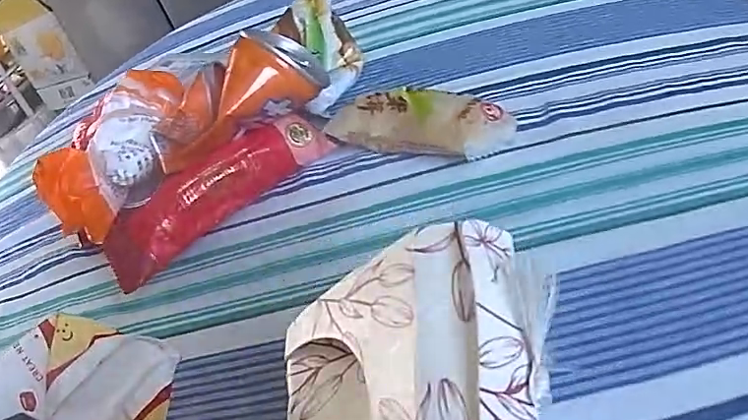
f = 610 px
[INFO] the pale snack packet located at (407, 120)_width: 1 inch
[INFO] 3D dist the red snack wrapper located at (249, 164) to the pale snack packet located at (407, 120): 3 inches
